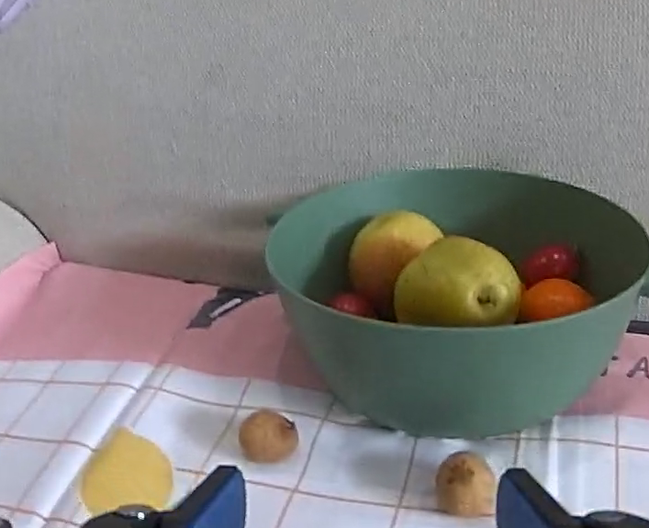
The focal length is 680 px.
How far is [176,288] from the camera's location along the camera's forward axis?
482 mm

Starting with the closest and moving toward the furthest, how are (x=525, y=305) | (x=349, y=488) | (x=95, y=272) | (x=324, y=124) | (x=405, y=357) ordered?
(x=405, y=357) → (x=349, y=488) → (x=525, y=305) → (x=324, y=124) → (x=95, y=272)

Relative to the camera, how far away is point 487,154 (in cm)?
41.4

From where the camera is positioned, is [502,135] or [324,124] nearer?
[502,135]

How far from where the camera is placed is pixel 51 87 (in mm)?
516

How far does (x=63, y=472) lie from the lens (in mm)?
319

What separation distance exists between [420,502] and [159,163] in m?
0.318

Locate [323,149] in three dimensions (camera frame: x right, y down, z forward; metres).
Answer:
(-0.001, -0.075, 0.448)

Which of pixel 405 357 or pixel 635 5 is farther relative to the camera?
pixel 635 5

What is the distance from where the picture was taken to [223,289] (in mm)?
489

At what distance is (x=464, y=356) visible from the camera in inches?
10.36

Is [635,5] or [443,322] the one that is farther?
[635,5]

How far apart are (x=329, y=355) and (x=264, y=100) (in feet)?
0.717

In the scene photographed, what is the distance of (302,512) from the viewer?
28.7 centimetres

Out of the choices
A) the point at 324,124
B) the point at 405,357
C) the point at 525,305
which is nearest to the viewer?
the point at 405,357

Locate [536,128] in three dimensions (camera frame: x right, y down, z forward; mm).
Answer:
(128, -84, 401)

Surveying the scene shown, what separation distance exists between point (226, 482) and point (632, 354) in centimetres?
30.8

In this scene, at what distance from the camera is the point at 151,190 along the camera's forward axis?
1.643 ft

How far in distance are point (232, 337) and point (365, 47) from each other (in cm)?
20.0

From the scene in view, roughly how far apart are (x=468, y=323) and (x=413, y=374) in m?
0.047

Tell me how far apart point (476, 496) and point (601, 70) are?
0.265 m

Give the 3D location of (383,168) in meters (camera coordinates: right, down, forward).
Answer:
(0.037, -0.061, 0.437)

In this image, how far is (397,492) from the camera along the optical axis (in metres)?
0.291
